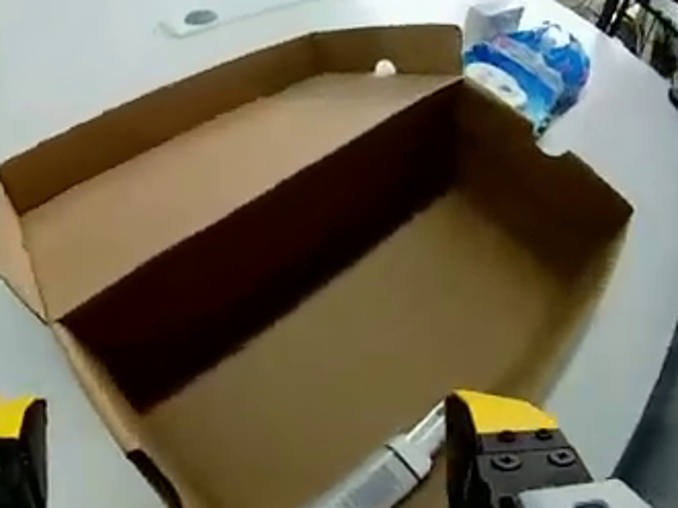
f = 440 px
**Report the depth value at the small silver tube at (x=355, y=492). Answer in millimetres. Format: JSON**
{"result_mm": 185}

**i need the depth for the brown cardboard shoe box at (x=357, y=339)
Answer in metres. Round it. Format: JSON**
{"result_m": 0.26}

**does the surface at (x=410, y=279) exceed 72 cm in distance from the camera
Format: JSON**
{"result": false}

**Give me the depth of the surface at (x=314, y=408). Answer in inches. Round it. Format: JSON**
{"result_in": 9}

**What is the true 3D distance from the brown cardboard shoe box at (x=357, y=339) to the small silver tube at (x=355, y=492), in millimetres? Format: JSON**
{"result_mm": 97}

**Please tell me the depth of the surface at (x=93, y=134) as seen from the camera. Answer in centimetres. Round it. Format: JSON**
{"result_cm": 26}

